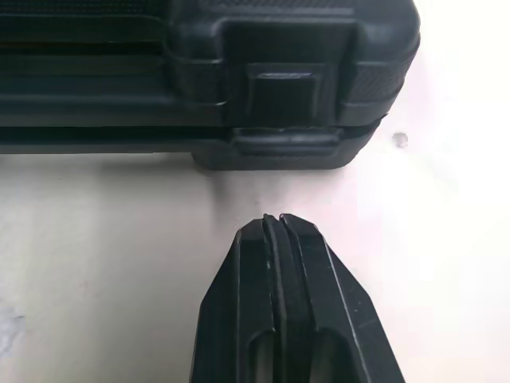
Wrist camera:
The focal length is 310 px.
dist the spot at pixel <111, 174> to the case latch at <291, 96>	0.078 metres
the case latch at <291, 96> depth beyond the spot at pixel <283, 344>	0.021 metres
the spot at pixel <142, 87> z distance from camera	0.078 metres
